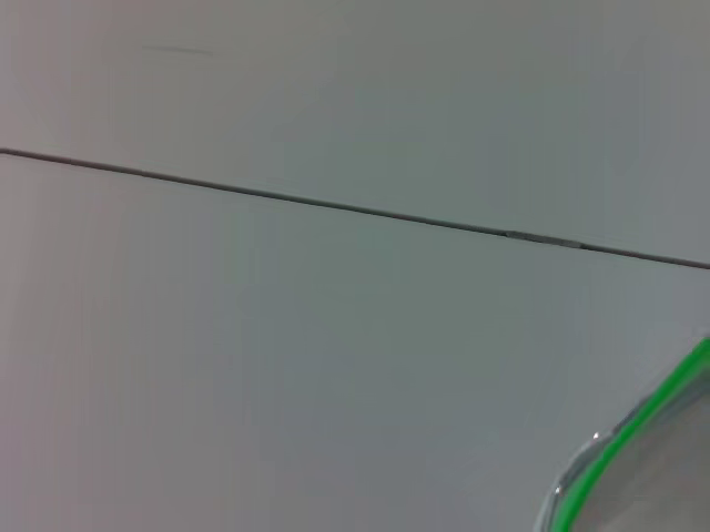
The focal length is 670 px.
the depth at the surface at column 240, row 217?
roughly 413 mm
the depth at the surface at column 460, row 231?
roughly 410 mm
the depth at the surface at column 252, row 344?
roughly 399 mm
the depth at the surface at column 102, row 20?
roughly 436 mm
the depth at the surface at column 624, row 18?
roughly 435 mm
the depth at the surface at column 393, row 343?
roughly 398 mm
